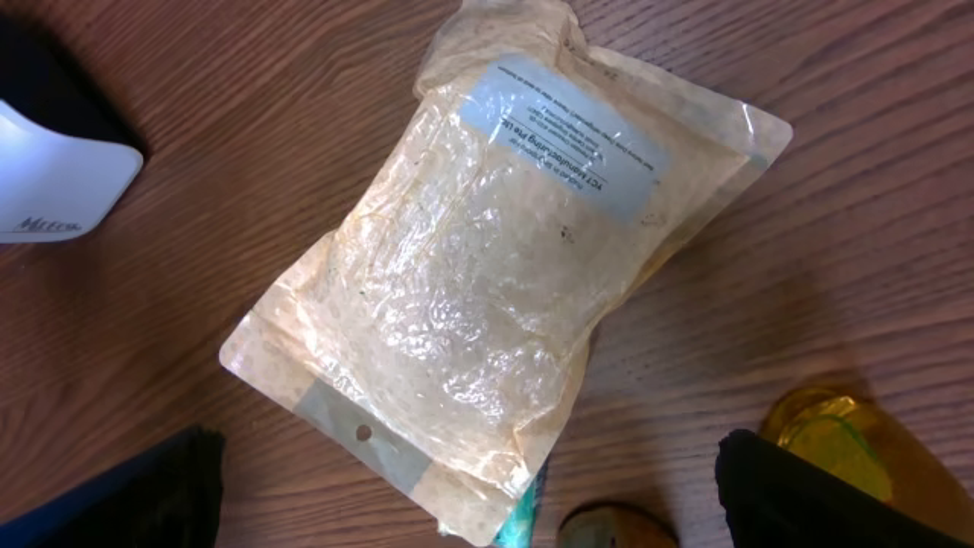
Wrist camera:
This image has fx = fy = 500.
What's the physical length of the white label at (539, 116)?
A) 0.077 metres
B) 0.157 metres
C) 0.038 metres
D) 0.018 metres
A) 0.077 metres
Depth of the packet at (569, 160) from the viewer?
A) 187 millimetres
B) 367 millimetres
A) 187 millimetres
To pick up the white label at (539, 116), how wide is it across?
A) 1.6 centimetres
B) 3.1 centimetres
B) 3.1 centimetres
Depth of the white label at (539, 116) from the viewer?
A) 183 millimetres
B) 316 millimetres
A) 183 millimetres
